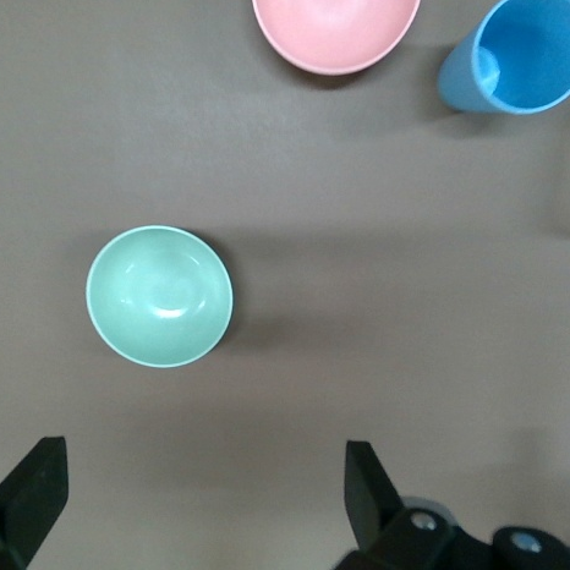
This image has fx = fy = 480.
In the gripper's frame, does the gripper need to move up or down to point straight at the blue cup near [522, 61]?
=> To aim directly at the blue cup near [522, 61], the end effector must shift, in its own frame, up.
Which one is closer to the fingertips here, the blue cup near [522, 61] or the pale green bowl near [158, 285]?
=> It would be the pale green bowl.
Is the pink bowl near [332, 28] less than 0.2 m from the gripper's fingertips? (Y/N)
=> N
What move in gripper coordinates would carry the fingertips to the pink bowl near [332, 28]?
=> It's 0.093 m to the right, 0.248 m up and 0.278 m forward.
